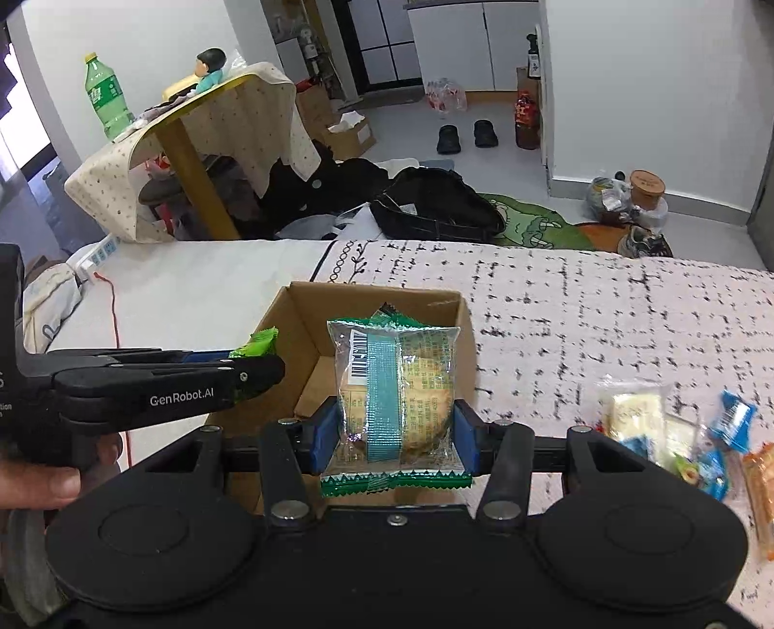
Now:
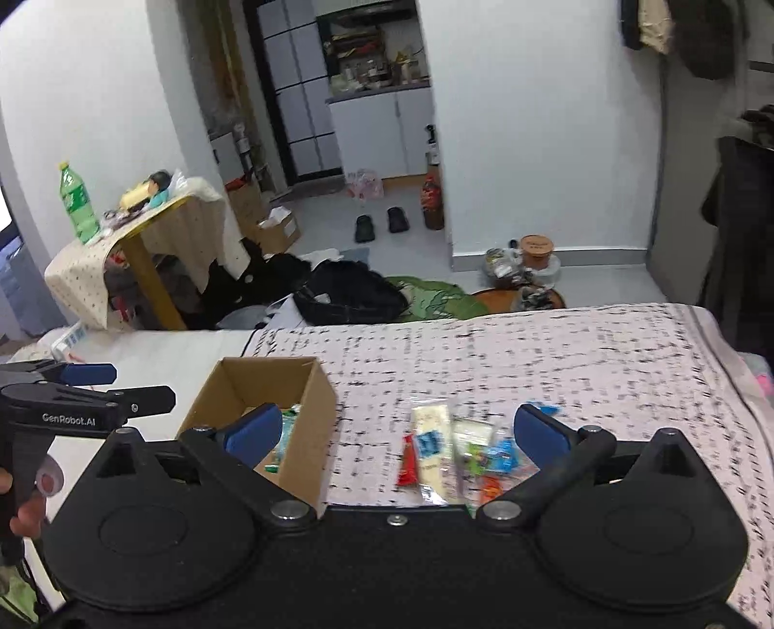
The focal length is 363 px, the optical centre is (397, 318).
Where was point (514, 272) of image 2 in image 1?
[622, 207]
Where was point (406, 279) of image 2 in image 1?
[498, 198]
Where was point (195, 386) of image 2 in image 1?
[244, 316]
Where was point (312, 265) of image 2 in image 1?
[390, 173]
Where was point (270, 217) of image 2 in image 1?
[341, 121]
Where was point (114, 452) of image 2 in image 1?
on the gripper
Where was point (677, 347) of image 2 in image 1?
out of view
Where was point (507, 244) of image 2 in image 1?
[613, 175]
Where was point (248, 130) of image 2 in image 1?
[316, 36]
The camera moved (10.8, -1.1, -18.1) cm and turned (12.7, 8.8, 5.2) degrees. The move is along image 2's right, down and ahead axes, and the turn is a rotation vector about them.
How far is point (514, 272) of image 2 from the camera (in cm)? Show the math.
In image 1: (622, 207)
Lens distortion: too large to triangulate
Depth ~ 133.8 cm
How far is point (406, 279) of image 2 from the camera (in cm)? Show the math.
In image 1: (498, 198)
Lens distortion: too large to triangulate
Depth ~ 157.6 cm
